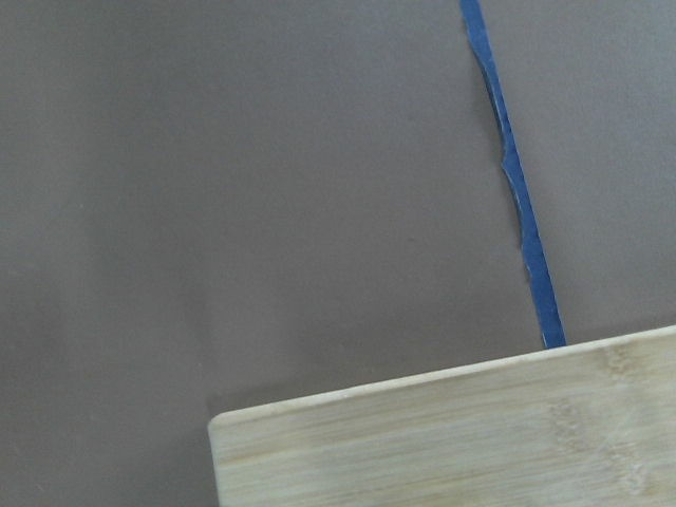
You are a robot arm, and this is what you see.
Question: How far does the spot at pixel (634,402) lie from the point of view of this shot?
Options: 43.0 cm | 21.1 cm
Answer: 21.1 cm

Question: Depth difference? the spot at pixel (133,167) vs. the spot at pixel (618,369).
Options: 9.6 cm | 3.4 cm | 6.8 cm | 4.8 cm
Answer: 4.8 cm

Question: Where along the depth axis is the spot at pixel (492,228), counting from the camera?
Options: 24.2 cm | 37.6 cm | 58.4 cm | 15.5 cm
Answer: 24.2 cm

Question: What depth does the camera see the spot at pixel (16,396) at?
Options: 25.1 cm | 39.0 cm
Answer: 25.1 cm

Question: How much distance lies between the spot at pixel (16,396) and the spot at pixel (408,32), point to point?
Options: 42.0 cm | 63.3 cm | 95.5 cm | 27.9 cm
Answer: 27.9 cm

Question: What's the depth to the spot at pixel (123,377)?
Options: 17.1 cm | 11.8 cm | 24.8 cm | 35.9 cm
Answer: 24.8 cm

